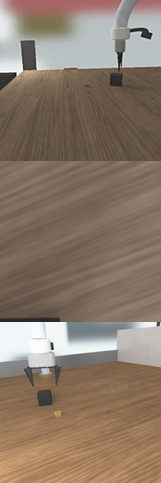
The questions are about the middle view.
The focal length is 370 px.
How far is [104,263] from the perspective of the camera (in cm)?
19.4

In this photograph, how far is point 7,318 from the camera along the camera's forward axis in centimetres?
19.4

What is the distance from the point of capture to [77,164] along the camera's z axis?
18.3 cm

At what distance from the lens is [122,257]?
19.4 centimetres
